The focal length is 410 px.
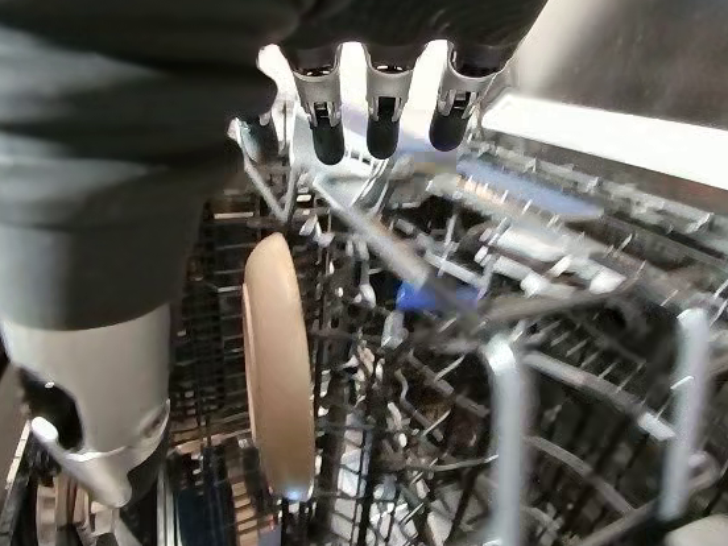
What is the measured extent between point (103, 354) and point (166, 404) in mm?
27

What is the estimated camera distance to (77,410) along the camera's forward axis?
2.61 inches

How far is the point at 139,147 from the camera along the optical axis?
0.045 metres

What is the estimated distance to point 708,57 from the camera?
235 millimetres

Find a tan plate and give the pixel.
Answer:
(278, 363)

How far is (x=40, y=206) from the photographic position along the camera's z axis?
1.79 inches

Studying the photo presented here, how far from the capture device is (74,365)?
6.2 cm

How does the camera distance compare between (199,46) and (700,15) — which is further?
(700,15)

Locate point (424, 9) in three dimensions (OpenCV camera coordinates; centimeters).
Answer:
(1.1, -4.7, 7.5)

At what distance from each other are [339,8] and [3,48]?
1.88 inches

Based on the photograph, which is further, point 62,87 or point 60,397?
point 60,397

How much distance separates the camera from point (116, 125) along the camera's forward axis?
0.141ft

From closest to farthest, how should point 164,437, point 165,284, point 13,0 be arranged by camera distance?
point 13,0, point 165,284, point 164,437

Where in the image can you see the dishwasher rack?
(549,377)

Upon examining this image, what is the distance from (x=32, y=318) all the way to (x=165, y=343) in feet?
0.072

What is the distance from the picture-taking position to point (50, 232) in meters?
0.048

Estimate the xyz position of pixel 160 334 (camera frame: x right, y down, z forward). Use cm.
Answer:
(-3.6, 1.1, 7.1)

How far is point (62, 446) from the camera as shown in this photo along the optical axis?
0.073 meters

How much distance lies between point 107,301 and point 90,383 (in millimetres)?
17
